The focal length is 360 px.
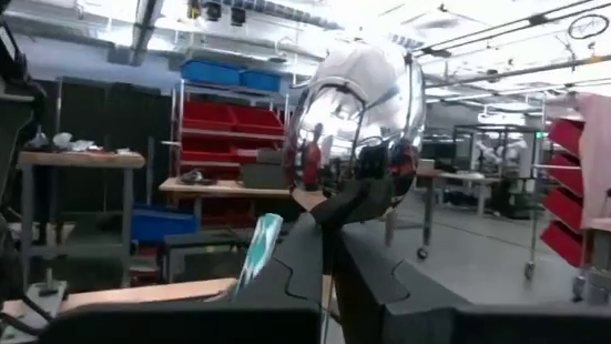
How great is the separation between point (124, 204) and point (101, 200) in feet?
4.456

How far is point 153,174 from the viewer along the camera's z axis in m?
3.892

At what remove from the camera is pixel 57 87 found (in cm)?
365.1

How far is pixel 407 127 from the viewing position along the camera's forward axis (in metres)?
0.097

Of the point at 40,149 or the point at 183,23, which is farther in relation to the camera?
the point at 183,23

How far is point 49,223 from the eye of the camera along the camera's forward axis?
8.988 ft

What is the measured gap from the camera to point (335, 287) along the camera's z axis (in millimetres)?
93

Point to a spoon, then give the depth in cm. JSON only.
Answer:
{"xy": [362, 120], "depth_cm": 9.6}

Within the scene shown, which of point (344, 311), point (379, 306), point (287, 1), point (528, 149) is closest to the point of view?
point (379, 306)

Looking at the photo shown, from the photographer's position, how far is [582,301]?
3.027m

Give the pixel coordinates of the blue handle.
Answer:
[263, 246]

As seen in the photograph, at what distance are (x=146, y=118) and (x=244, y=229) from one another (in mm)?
1681

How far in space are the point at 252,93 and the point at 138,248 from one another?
2011mm

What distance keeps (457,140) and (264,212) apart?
4.163 meters

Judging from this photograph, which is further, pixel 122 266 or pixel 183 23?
pixel 183 23

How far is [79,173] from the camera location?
3435 millimetres

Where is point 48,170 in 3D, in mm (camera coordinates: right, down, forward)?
(-1872, -11, 2526)

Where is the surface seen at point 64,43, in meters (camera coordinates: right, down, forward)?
(-3.003, -1.598, 4.315)

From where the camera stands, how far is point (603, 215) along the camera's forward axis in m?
2.662
